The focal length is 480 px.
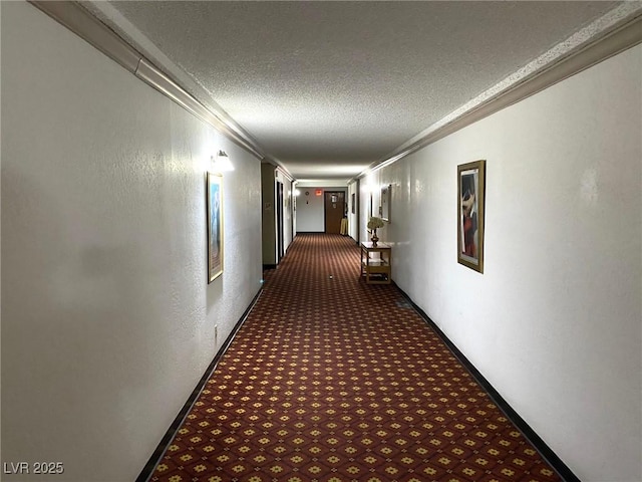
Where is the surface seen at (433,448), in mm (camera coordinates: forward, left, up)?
(3098, -734, -1348)

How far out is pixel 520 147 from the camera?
334cm

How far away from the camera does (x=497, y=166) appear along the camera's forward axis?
12.5 ft

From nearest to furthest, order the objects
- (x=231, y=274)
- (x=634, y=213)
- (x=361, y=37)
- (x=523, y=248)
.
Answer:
(x=634, y=213) < (x=361, y=37) < (x=523, y=248) < (x=231, y=274)

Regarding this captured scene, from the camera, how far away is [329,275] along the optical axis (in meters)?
10.1

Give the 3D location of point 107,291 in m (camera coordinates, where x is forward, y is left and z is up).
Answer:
(2.23, 1.00, -0.24)

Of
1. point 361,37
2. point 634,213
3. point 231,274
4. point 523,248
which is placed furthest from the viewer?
point 231,274

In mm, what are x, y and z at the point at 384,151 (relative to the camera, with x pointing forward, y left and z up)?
(8383, -1122, 1581)

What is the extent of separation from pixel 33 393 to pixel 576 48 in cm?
288

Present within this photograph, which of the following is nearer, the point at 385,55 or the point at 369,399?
the point at 385,55

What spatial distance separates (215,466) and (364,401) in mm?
1382

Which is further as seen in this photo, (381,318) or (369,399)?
(381,318)

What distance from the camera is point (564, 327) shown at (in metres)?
2.75

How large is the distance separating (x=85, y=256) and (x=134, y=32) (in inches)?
45.6

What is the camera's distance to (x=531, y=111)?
3145mm

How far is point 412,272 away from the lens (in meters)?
7.32

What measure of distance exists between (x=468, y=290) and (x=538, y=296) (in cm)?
150

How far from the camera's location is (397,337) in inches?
221

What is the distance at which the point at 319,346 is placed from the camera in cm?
527

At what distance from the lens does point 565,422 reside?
108 inches

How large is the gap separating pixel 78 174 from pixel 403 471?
7.82 feet

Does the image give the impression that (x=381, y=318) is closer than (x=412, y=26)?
No

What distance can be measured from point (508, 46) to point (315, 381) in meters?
3.04
